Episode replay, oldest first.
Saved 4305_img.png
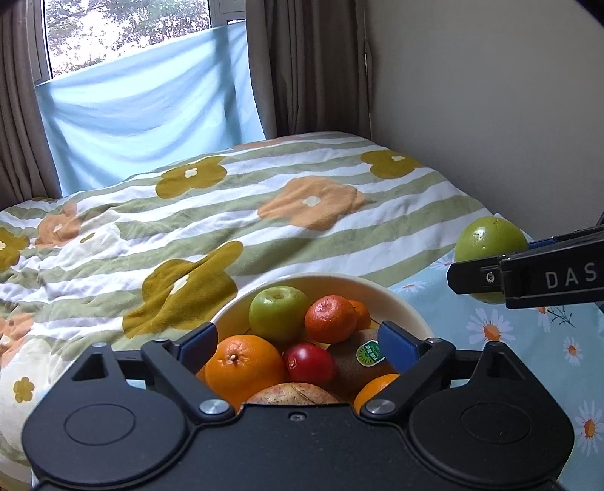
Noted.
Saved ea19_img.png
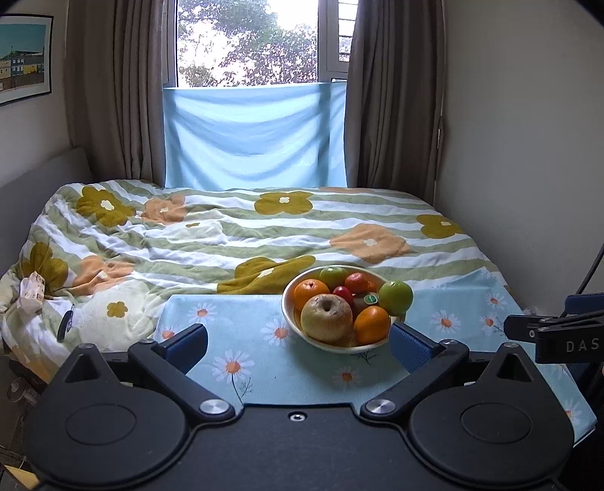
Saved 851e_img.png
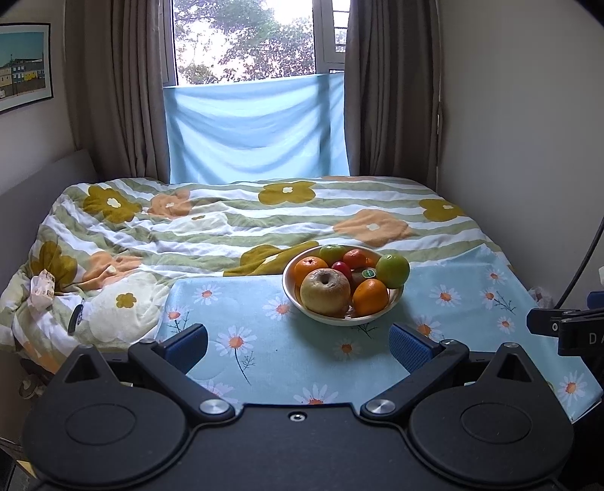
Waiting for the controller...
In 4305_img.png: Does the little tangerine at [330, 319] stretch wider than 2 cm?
Yep
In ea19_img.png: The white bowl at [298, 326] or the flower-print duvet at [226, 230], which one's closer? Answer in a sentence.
Pretty sure it's the white bowl.
